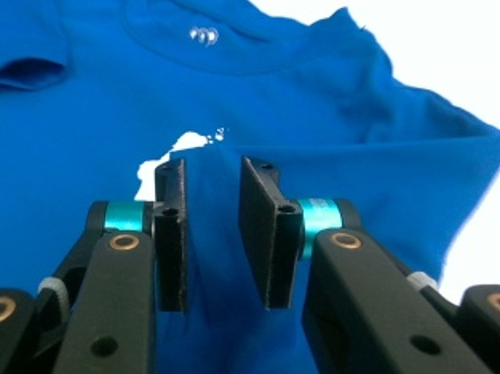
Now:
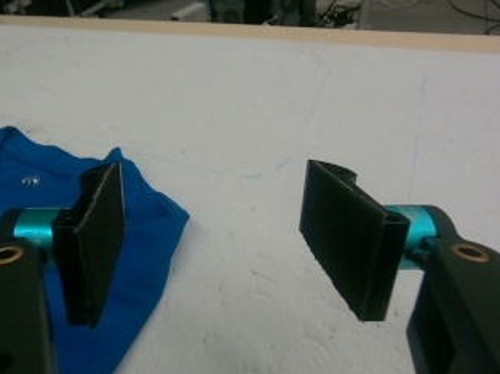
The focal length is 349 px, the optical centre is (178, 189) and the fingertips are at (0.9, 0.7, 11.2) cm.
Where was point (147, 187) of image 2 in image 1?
[393, 78]
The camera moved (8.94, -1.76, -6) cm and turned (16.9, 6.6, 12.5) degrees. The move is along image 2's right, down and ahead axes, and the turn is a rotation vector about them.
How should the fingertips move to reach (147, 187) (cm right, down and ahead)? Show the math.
Same point in image 1: (393, 78)
Lens distortion: small
Corrected for the turn = (393, 78) rotated by (-16.9, -6.6, -12.5) degrees = (315, 153)
Disparity in x = 315 - 147 = 168 px
Pixels from centre = 315 - 178 = 137 px
Depth = (focal length × move right - pixels from centre × move ahead) / disparity = (349 × 8.94 - 137 × (-6)) / 168 = (3120.06 - (-822)) / 168 = 3942.06 / 168 = 23.5 cm
Right of the camera = (x - centre x) × depth / focal length = (147 - 178) × 23.5 / 349 = -2.1 cm
Down from the camera = (y - centre y) × depth / focal length = (187 - 189) × 23.5 / 349 = -0.1 cm
Offset = (right, down, depth) - fingertips = (-2.1, -0.1, 23.5) - (0.9, 0.7, 11.2) = (-3.0, -0.8, 12.3) cm
Would the fingertips close on that exact spot? no
